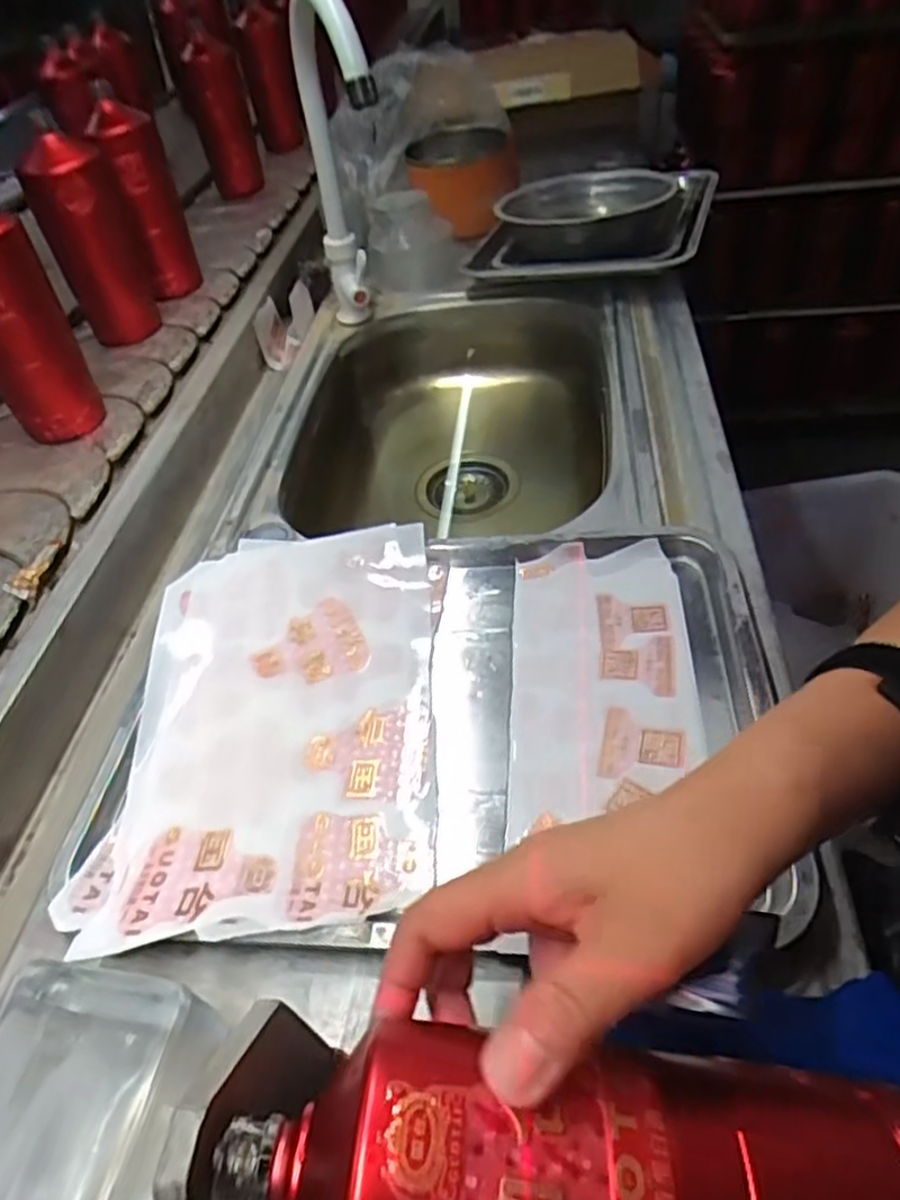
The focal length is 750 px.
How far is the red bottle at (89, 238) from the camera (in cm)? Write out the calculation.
Opposite edges: (40, 132), (145, 340)
True size ≈ 23.7 cm
Size in the image = √((145 − 40)² + (340 − 132)²) = 233 px
Distance from the camera = focal length × true size ÷ size in the image = 750 × 23.7 ÷ 233 = 76.3 cm
